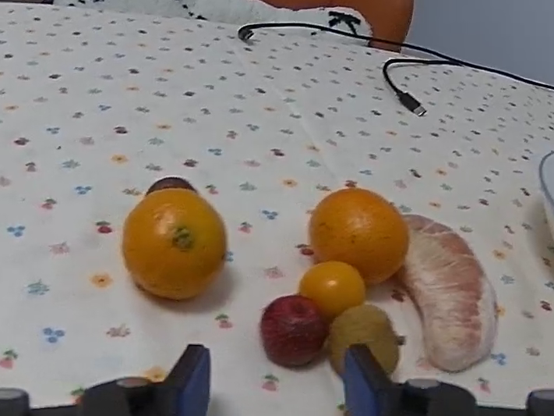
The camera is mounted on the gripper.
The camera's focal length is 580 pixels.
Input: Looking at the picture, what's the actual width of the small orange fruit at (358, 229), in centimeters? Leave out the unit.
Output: 4.2
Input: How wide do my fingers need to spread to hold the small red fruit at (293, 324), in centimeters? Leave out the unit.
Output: 2.3
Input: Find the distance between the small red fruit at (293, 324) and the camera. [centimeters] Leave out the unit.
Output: 19.6
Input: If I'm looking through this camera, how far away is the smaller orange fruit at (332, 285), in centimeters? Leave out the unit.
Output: 21.4
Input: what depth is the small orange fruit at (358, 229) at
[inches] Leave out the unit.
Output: 9.0
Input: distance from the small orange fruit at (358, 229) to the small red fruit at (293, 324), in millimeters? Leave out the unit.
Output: 52
